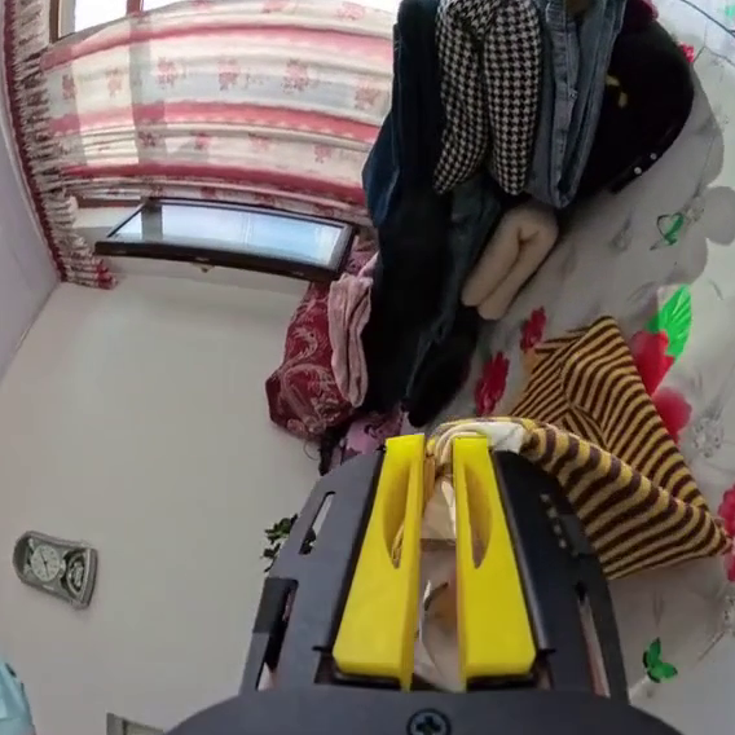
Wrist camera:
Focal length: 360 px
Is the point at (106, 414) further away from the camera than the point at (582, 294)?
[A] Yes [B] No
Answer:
A
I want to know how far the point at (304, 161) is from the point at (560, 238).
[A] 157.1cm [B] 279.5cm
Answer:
A
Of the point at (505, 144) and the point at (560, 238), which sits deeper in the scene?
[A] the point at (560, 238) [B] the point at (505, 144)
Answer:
A
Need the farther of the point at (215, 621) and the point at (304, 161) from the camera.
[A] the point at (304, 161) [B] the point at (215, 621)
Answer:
A
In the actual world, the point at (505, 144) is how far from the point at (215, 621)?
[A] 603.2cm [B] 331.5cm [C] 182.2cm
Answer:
C
